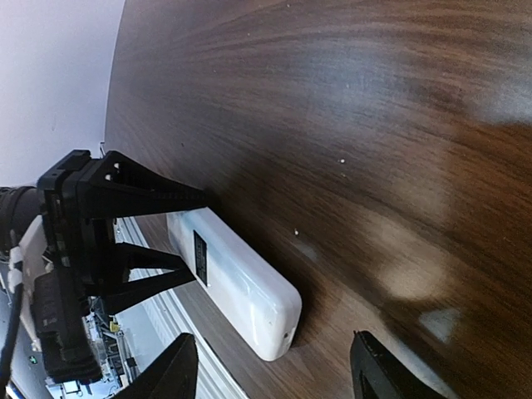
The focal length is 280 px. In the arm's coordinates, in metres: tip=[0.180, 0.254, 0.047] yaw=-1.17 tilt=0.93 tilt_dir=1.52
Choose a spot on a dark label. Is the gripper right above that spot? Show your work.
Dark label: at (200, 245)
Going straight down, the gripper lands at: (340, 315)
Offset right in the picture ≈ -0.085 m
Offset up in the picture ≈ 0.023 m
Picture right, in the arm's axes = (cos(yaw), sin(yaw)) = (cos(-1.17), sin(-1.17)) = (0.390, -0.921)
Picture up, in the arm's axes = (-sin(yaw), cos(yaw)) = (0.921, 0.390)
Move = offset right · picture right + offset up · picture up = -0.085 · (0.390, -0.921) + 0.023 · (0.921, 0.390) = (-0.012, 0.087) m
New position = tip + move = (0.180, 0.254) + (-0.012, 0.087) = (0.168, 0.341) m
Length of the move = √((-0.012)² + 0.087²) = 0.088 m
Lined up (within 0.02 m)? 0.088 ≥ 0.02, so no
